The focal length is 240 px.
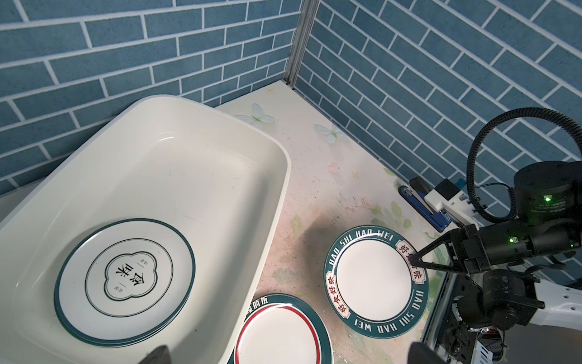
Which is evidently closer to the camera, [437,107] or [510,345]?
[510,345]

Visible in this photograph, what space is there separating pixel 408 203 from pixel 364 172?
0.148 meters

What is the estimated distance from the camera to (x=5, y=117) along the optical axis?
36.5 centimetres

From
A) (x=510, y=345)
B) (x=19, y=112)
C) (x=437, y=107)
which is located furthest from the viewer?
(x=437, y=107)

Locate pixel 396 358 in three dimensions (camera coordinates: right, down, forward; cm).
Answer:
(19.9, 30.9, 41.7)

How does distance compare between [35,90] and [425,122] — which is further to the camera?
[425,122]

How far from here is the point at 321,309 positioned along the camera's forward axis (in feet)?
1.424

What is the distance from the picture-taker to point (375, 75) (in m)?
0.743

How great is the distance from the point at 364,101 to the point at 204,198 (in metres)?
0.566

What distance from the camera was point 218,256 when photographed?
433 millimetres

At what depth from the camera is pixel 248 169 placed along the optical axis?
56.0cm

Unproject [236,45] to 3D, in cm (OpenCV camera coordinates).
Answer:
(-13.6, -31.0, 64.0)

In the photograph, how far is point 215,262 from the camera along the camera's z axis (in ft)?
1.391

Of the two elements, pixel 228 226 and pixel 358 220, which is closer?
pixel 228 226

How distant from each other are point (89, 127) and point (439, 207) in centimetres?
64.9

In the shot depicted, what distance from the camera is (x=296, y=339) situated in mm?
386

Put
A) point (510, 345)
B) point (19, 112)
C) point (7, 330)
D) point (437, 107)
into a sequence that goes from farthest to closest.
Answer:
point (437, 107)
point (510, 345)
point (19, 112)
point (7, 330)

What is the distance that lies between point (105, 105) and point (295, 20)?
22.14 inches

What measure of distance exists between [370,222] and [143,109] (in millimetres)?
544

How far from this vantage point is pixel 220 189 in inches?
20.29

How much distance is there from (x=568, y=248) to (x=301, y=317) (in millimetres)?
377

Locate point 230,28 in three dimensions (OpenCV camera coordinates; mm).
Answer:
(-140, -322, 597)

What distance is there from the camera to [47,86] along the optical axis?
0.386 metres
